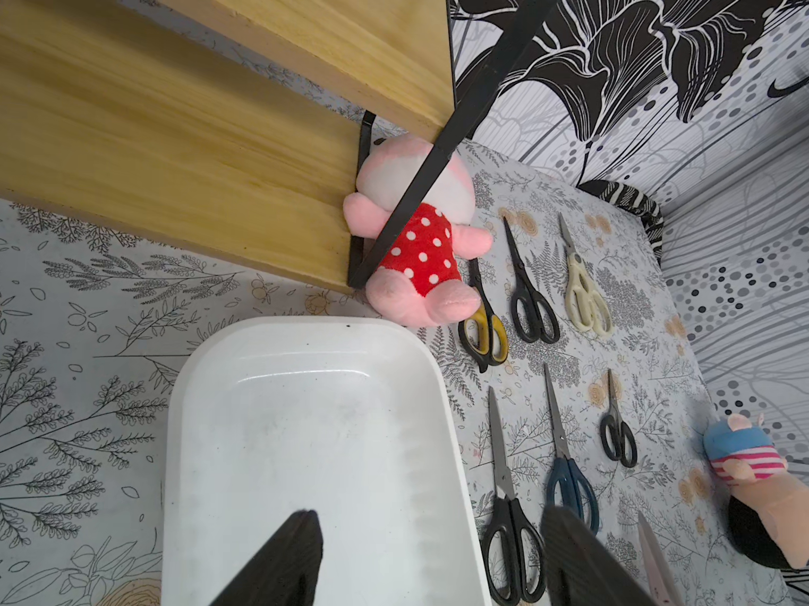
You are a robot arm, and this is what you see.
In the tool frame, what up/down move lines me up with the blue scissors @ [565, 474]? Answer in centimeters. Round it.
21 cm down
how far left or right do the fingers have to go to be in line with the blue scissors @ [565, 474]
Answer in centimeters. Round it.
14 cm right
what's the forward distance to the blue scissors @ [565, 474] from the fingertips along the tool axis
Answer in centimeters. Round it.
20 cm
